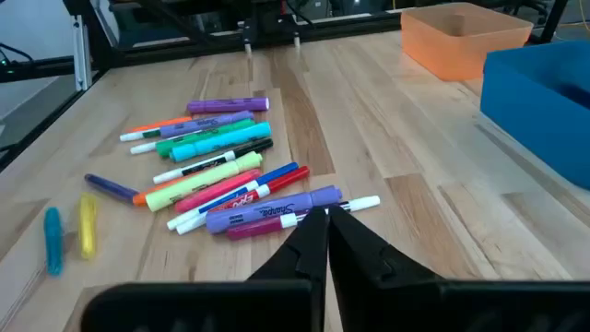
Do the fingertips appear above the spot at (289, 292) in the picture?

Yes.

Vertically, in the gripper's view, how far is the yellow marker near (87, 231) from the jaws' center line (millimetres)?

Estimate: 95mm down.

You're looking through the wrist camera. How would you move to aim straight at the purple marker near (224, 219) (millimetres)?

That's 75mm to the left and 79mm down.

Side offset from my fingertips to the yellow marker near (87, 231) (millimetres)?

I'd say 205mm to the left.

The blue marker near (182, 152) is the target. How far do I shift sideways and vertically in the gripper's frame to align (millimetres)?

Move 147mm to the left and 52mm down.

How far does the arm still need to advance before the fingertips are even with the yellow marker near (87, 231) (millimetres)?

137mm more.

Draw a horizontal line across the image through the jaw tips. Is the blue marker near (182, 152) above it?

Yes.

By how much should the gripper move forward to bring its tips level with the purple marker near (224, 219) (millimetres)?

131mm.

